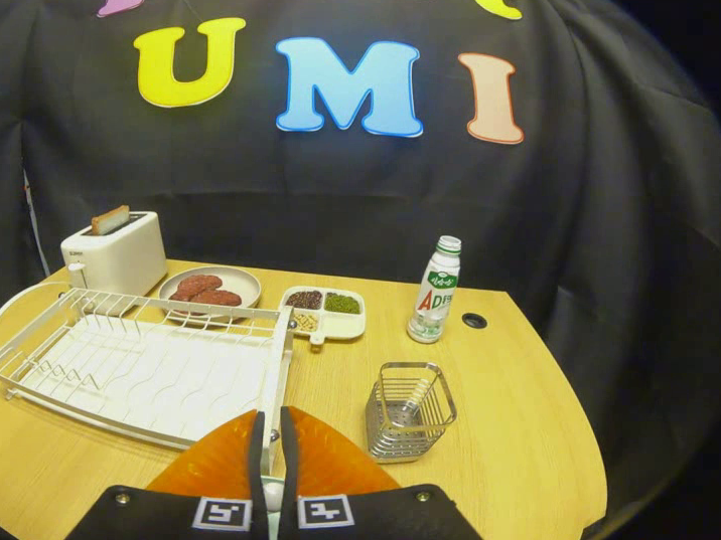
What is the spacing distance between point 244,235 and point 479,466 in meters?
0.752

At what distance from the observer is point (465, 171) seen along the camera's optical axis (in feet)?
2.537

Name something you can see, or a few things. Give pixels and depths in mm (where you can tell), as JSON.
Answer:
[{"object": "wire basket", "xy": [410, 412]}, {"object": "plate", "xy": [244, 284], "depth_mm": 632}, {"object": "wooden table", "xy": [510, 450], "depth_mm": 328}, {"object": "empty dish rack", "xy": [132, 369], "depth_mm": 355}]

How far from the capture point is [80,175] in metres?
0.621

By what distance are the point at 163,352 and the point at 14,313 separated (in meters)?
0.412

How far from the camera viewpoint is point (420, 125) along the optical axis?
719 mm

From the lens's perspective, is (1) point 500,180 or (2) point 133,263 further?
(1) point 500,180

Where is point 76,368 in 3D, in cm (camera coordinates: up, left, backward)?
(-16.5, 39.5, -32.0)

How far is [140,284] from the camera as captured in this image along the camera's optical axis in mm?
516

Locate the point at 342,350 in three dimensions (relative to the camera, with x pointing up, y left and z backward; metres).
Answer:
(-0.144, 0.024, -0.504)

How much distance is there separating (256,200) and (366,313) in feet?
1.349

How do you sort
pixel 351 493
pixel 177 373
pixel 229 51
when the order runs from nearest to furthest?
pixel 351 493 < pixel 177 373 < pixel 229 51

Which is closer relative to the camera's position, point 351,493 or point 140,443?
point 351,493

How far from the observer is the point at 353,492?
7.4 centimetres

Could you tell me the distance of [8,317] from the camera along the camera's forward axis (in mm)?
367

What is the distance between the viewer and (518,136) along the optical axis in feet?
2.409

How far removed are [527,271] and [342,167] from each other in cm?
61.8

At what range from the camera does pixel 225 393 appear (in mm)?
358
